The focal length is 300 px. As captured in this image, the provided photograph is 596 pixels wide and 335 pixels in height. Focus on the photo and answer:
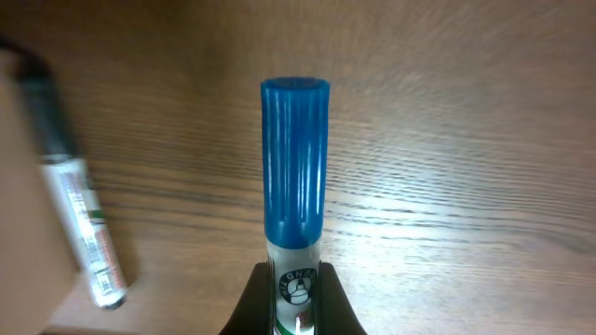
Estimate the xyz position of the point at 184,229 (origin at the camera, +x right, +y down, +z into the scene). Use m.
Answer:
(-0.065, 0.037, 0.178)

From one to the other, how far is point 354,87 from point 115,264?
0.174m

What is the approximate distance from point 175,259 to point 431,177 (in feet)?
0.528

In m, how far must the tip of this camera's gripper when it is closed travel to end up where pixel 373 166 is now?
0.088

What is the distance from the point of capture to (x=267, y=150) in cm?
7.0

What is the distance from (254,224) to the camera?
178 millimetres

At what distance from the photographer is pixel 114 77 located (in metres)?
0.137

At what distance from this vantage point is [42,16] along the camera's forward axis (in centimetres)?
12.5

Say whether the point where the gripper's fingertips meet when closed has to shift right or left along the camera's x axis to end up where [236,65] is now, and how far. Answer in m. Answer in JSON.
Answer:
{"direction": "left", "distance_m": 0.027}

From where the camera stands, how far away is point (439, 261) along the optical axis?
19.9 cm

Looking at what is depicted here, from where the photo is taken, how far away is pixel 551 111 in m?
0.153

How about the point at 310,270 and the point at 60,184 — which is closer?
the point at 310,270

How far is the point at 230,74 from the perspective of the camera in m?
0.138

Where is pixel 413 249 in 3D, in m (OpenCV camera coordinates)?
(0.075, 0.053, 0.192)

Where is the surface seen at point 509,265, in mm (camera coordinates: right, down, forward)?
(146, 68, 203)

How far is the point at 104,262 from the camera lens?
0.172m

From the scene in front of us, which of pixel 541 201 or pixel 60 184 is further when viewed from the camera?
pixel 541 201

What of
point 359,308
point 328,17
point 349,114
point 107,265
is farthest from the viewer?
point 359,308

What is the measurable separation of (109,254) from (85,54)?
0.367 ft

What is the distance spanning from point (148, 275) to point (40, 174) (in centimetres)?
8.5

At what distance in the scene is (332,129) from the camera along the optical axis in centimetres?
15.3

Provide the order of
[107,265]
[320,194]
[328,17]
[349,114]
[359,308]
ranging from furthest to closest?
1. [359,308]
2. [107,265]
3. [349,114]
4. [328,17]
5. [320,194]

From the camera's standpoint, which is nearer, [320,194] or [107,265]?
[320,194]

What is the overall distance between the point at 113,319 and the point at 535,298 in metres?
0.307

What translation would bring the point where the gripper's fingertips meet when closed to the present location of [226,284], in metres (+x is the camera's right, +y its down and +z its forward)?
(-0.045, 0.043, 0.105)

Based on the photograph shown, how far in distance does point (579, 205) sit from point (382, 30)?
0.166 m

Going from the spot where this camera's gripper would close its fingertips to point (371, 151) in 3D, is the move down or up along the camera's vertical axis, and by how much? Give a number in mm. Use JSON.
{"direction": "up", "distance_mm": 43}
